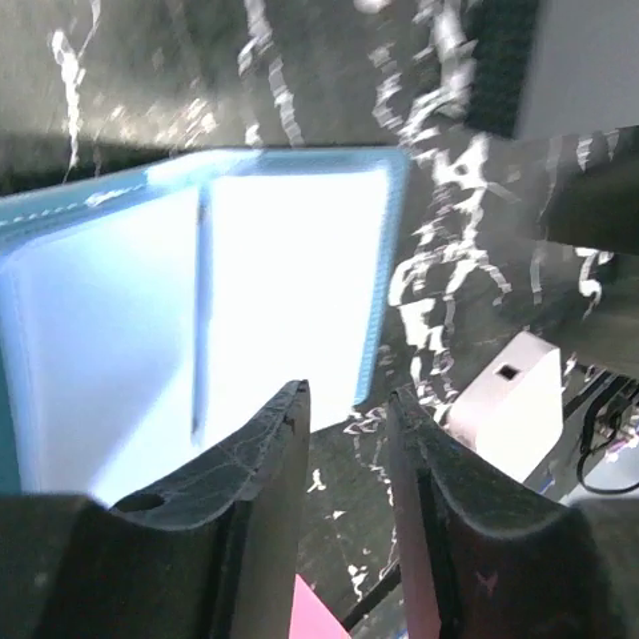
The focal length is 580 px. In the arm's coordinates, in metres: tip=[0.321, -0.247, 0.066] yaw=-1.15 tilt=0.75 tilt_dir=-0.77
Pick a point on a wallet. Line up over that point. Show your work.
Wallet: at (104, 306)
Spot straight below the gripper: (255, 321)
Gap right in the picture ≈ -0.042 m
Gap up in the picture ≈ 0.029 m
Picture right, in the arm's axes = (cos(yaw), sin(yaw)) = (cos(-1.15), sin(-1.15)) = (0.408, -0.913)
Picture up, in the arm's axes = (-sin(yaw), cos(yaw)) = (0.913, 0.408)
Move = gap right × picture right + gap up × picture up = -0.042 × (0.408, -0.913) + 0.029 × (0.913, 0.408) = (0.009, 0.050) m
Goal = tip + move = (0.321, -0.247) + (0.009, 0.050) = (0.330, -0.197) m
Distance to move = √(0.009² + 0.050²) = 0.051 m
Lined up before the move (within 0.02 m)? 0.051 ≥ 0.02, so no
